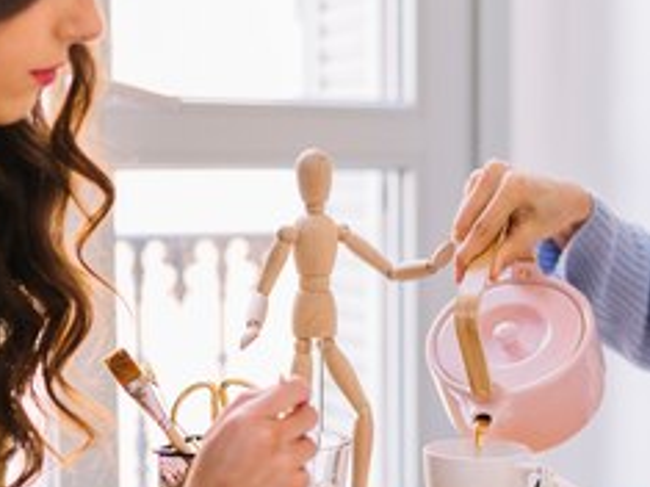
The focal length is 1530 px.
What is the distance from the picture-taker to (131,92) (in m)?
1.64

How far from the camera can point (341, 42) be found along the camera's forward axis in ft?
8.39

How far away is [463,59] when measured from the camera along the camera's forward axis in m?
2.48

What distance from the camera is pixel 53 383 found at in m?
1.29

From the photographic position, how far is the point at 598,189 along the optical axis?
2.43 metres

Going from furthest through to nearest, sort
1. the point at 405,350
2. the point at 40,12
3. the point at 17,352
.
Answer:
1. the point at 405,350
2. the point at 17,352
3. the point at 40,12

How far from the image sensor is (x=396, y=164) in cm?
245

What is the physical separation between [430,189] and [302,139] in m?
0.23

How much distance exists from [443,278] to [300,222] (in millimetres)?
1166

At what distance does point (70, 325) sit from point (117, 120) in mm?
1013

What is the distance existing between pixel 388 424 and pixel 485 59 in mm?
623

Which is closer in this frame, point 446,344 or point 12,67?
point 12,67

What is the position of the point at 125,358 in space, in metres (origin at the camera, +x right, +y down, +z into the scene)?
(-0.14, 0.08, 1.11)

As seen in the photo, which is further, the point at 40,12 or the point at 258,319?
the point at 258,319

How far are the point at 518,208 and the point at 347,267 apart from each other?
3.83ft

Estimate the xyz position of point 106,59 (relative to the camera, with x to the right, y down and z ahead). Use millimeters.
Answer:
(-308, -261, 2263)

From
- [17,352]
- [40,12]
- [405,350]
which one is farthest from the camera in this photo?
[405,350]

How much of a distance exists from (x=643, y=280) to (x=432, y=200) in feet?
3.12

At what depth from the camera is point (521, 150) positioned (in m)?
2.49

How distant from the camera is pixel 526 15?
2.49 meters

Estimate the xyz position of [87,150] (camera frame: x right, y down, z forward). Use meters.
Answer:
(-0.20, -0.08, 1.37)

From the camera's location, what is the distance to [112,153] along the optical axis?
88.2 inches

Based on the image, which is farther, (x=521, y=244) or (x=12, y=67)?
(x=521, y=244)
